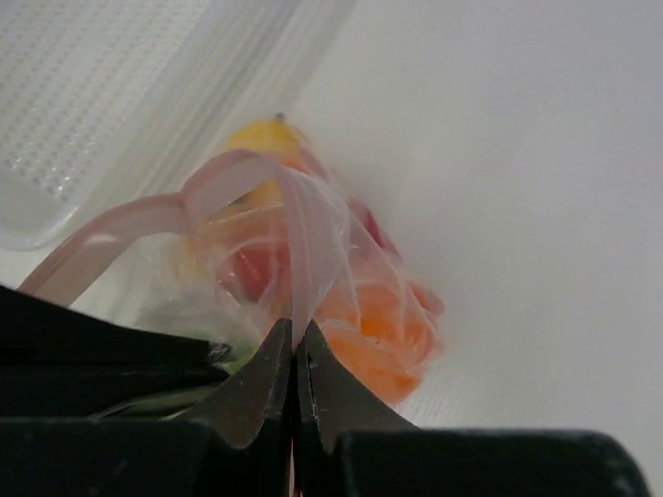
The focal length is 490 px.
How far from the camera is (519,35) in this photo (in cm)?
47.6

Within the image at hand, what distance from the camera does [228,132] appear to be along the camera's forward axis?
44.1 cm

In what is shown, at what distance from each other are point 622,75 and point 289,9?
12.64 inches

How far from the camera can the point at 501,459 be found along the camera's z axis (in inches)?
1.29

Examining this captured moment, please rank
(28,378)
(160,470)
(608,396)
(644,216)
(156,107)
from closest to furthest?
1. (160,470)
2. (28,378)
3. (156,107)
4. (608,396)
5. (644,216)

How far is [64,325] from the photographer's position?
0.107m

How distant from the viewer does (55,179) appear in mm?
423

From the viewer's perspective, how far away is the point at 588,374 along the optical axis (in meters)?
0.421

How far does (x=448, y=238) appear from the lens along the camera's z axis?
0.435m

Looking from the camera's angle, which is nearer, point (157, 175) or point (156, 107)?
point (156, 107)

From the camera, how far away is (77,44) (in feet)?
1.462

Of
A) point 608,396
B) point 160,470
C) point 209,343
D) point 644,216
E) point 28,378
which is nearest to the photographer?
point 160,470

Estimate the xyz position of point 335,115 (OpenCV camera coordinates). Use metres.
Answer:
(0.004, -0.122, 0.450)

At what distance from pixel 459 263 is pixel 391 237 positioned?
63 millimetres

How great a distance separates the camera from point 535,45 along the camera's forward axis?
475 millimetres

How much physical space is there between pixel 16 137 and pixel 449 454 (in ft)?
1.657

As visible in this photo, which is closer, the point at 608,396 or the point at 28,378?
the point at 28,378

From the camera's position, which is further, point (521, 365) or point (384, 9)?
point (384, 9)

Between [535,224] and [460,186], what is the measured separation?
74 millimetres

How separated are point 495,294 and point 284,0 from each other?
33.6 centimetres

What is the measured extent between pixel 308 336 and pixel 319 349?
11mm

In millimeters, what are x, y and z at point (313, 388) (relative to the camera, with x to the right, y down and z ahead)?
(-4, 27, 93)

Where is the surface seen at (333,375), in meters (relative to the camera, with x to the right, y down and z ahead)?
(0.000, 0.026, 0.100)
